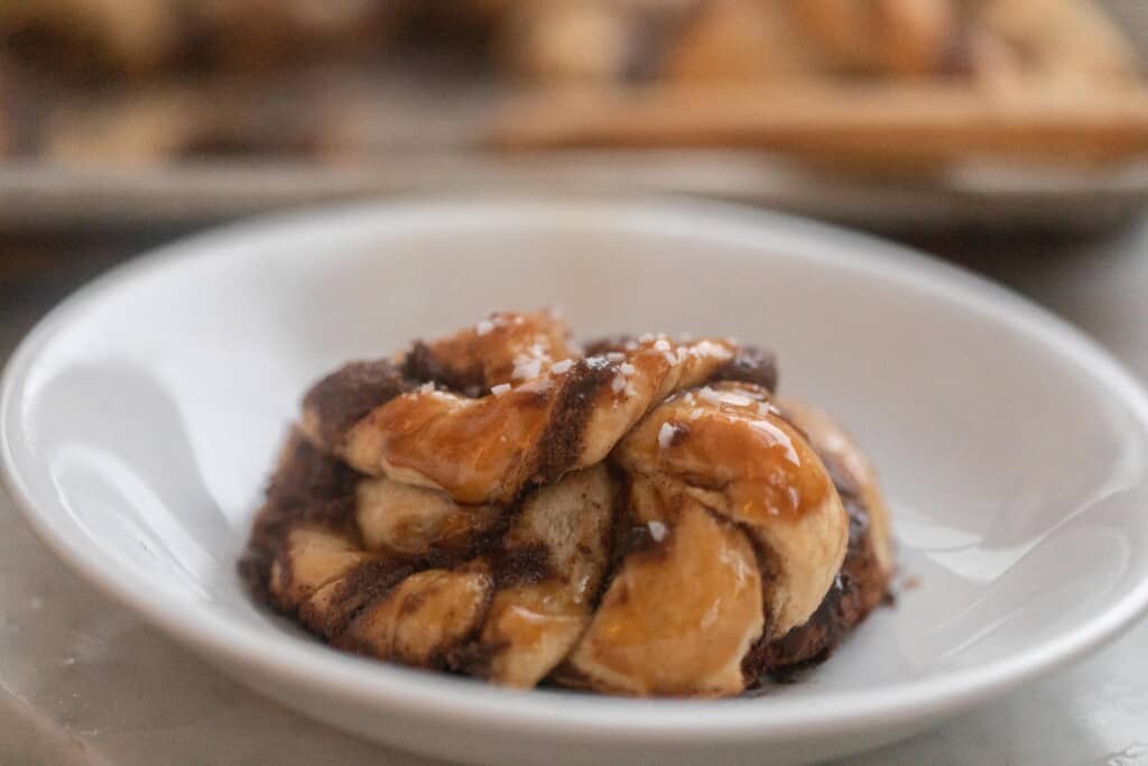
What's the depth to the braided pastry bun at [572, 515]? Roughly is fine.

28 cm

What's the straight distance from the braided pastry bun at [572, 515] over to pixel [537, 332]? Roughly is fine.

4 cm

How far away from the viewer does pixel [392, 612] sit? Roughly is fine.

27 cm

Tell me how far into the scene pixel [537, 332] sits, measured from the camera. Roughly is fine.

30 cm

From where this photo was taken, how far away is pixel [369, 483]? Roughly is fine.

29 cm

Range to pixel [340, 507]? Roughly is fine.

30 cm

